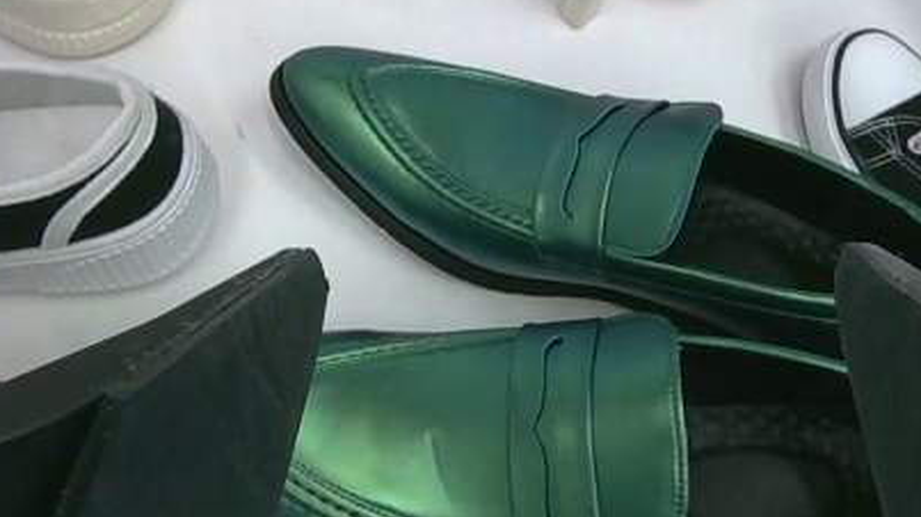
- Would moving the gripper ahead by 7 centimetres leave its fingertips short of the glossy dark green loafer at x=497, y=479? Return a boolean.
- false
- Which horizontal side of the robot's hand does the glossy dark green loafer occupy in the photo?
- left
